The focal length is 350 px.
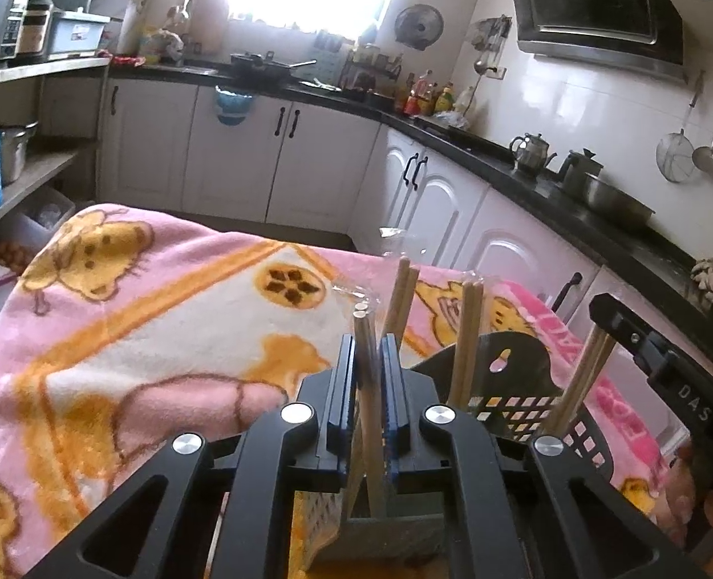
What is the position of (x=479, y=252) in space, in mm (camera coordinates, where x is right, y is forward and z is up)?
(315, 861, 91)

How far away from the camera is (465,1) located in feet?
5.145

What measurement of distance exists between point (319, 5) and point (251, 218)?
1315 millimetres

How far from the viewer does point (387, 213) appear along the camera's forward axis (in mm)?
1377

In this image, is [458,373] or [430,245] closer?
[458,373]

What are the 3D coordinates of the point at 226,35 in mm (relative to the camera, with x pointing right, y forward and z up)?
(-727, 1451, 1365)

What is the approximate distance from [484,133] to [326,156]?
32.90 inches

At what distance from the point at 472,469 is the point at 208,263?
42.1 centimetres

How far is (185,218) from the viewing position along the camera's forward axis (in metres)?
1.477

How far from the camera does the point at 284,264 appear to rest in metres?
0.469

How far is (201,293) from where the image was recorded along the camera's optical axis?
0.367 meters

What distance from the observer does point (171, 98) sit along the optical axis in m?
1.138

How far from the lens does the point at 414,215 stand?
1178 millimetres

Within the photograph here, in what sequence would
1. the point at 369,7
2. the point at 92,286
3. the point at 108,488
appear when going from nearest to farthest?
1. the point at 108,488
2. the point at 92,286
3. the point at 369,7

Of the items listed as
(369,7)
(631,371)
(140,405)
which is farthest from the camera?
(369,7)

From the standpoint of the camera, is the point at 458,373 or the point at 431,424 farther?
the point at 458,373

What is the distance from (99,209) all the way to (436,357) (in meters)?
0.500

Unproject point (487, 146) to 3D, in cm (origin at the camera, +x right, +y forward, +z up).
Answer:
(46.5, 111.6, 50.1)

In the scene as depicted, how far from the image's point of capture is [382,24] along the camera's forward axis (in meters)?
1.602

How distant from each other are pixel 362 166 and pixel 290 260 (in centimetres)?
120.2

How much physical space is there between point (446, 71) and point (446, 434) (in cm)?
228.0

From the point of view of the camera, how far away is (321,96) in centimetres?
132.9
